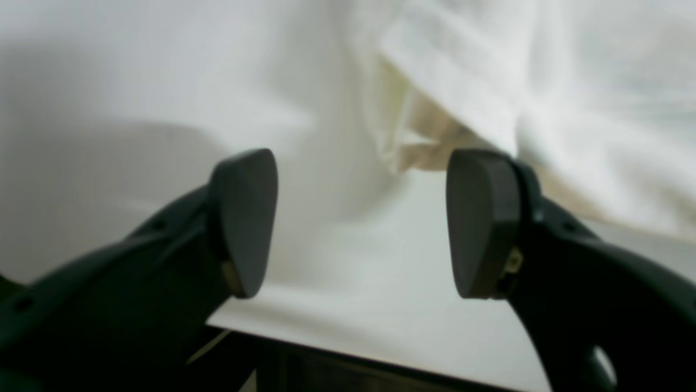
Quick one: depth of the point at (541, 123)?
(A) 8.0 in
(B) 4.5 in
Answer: B
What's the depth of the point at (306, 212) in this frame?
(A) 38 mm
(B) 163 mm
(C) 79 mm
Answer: B
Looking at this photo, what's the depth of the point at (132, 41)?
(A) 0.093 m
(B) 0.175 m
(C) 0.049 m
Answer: B
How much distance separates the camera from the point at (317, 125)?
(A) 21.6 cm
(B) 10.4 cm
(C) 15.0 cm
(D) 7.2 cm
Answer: C
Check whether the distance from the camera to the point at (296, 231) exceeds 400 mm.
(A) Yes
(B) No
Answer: B
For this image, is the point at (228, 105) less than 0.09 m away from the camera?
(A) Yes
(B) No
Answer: B
